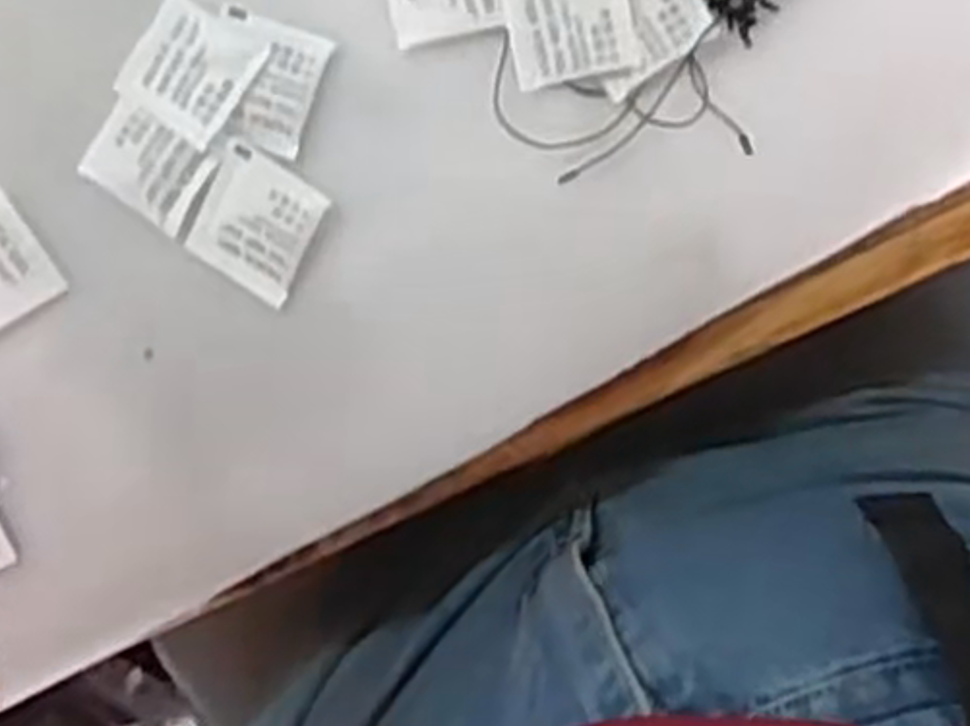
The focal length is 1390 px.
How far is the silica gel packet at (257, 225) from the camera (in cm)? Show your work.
Endpoints: (286, 166), (233, 283)
Physical size ≈ 4.3 cm
Size in pixels = √((286 - 233)² + (283 - 166)²) = 128 px
Distance = focal length · physical size / size in pixels = 1390 · 4.3 / 128 = 46.7 cm
